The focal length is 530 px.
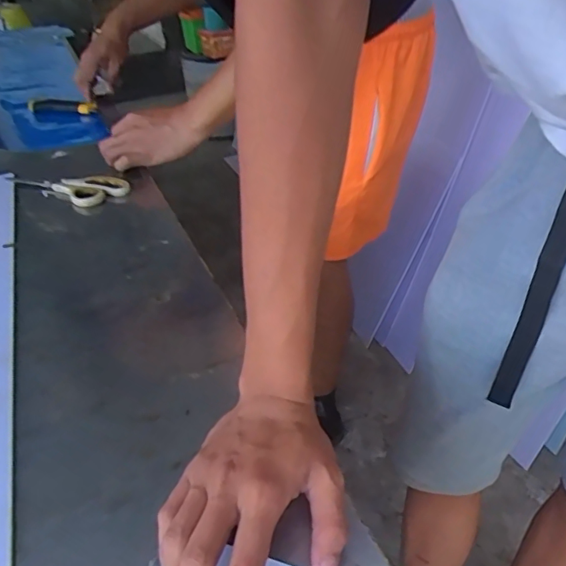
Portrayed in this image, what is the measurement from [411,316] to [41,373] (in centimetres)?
117.2

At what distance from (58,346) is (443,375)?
0.400 meters

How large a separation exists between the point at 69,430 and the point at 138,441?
0.059 meters

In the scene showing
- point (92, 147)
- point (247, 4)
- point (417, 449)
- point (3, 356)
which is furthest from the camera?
point (92, 147)

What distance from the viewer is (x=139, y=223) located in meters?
0.672

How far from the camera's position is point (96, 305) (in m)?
0.528

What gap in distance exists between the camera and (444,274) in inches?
22.17

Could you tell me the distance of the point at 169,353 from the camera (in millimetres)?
461

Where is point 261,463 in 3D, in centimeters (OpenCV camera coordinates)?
(-1.2, 10.5, 30.2)

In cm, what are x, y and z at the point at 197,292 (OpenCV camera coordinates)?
(-8.4, 1.0, 52.8)

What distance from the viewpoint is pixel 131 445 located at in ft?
1.239

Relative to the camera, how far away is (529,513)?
1.130 metres

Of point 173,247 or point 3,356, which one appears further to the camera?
point 173,247

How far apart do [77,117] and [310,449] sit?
90.1cm

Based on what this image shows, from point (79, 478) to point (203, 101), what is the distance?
21.86 inches

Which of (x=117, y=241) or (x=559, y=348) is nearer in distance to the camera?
(x=559, y=348)

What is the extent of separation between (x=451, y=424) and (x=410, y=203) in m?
0.901

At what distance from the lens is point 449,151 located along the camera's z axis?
1.330 metres

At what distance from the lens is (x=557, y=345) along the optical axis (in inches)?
19.63

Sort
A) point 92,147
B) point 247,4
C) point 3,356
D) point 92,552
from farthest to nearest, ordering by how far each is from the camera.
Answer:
1. point 92,147
2. point 3,356
3. point 92,552
4. point 247,4

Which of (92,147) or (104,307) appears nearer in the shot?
(104,307)

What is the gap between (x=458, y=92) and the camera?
4.250ft

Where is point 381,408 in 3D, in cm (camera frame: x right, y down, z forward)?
(27.6, 35.2, 144.5)
